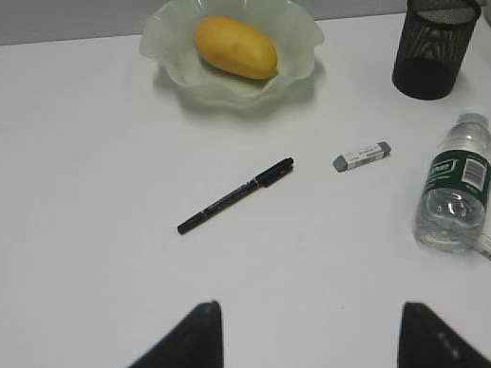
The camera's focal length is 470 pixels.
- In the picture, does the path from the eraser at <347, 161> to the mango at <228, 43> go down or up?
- Up.
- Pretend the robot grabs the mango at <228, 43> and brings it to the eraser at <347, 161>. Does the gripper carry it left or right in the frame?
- Right.
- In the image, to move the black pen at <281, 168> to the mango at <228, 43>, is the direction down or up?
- Up.
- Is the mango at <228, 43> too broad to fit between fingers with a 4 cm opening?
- Yes.
